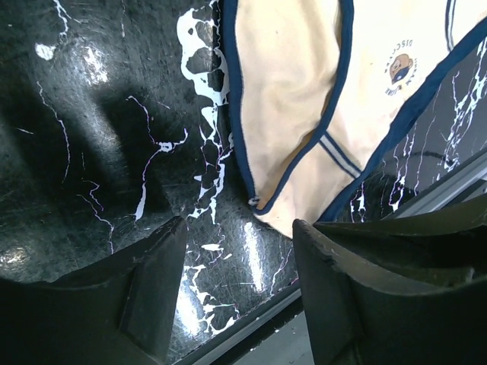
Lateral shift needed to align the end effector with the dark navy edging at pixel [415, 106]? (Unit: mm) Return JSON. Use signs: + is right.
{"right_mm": 145}
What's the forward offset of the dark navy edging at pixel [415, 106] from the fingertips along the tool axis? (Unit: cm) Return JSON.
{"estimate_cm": 13.0}
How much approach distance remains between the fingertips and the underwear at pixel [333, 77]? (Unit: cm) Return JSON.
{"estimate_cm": 8.6}
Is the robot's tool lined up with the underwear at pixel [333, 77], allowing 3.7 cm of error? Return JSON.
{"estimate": false}
